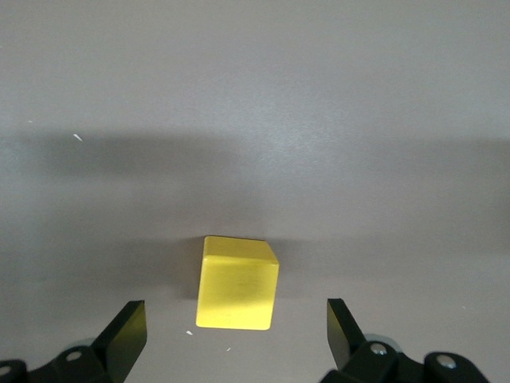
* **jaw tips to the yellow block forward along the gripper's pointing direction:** 36 mm
